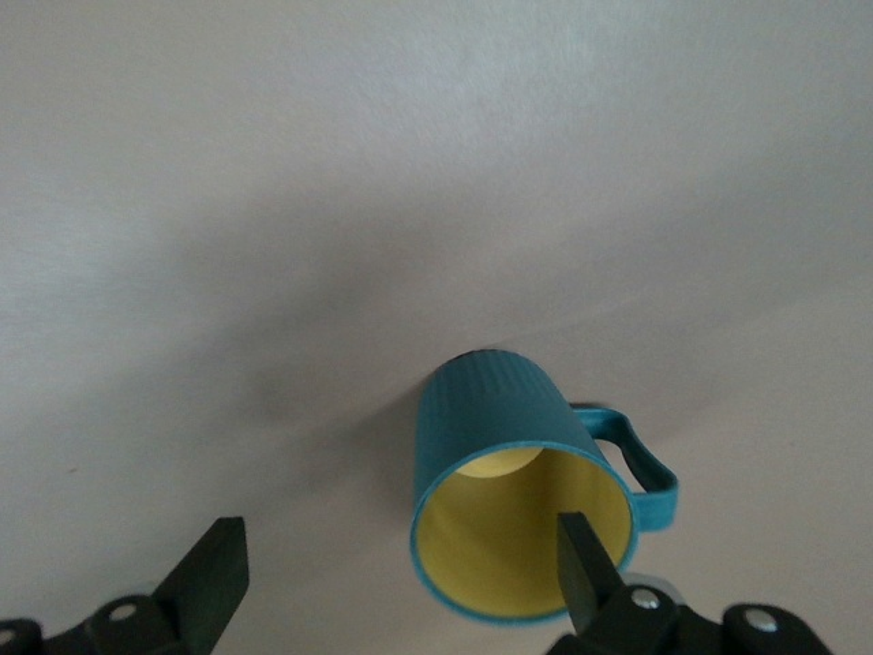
Q: Shift the hand to face the cup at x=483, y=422: how much over and up or down, in millimeters? Leave out the unit. Count right and down as positive.
A: (+28, -18)
Q: Can you tell how far the handle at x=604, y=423 is from the camera, in millimeters? Leave out the unit.
A: 286
Q: how much further does the gripper need to advance to be level with the cup
Use millimeters. Leave out the unit.
A: 46
